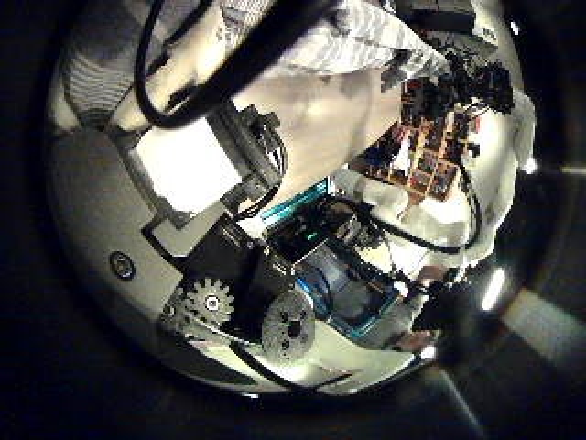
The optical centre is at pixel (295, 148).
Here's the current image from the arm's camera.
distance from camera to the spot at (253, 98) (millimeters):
247
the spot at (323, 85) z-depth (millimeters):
335
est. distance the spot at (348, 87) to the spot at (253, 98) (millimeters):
304
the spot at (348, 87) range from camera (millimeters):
396
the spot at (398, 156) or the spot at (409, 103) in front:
spot at (398, 156)
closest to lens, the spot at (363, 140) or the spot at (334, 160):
spot at (334, 160)
